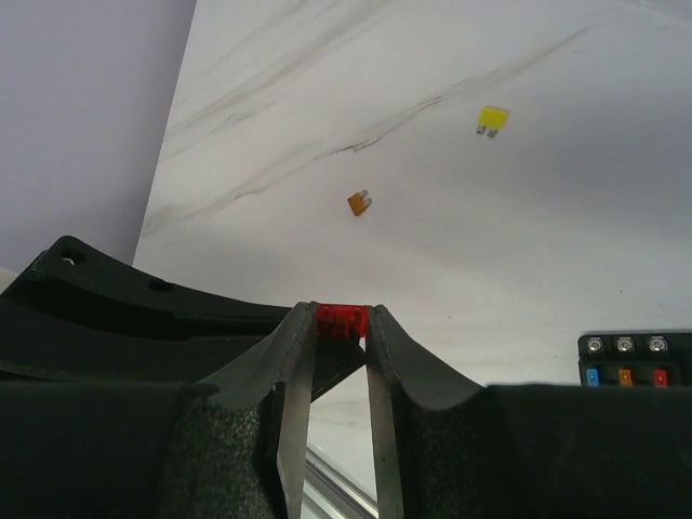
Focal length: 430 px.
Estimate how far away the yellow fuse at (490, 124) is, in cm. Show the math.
Real size ≈ 2.1 cm
Opposite edges: (487, 135), (496, 107)
Size in the image = √((496 − 487)² + (135 − 107)²) = 29 px
Distance from the camera = focal length × real size / size in the image = 430 × 2.1 / 29 = 31.1 cm
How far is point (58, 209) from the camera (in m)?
0.594
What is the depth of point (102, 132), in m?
0.604
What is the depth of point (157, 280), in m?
0.171
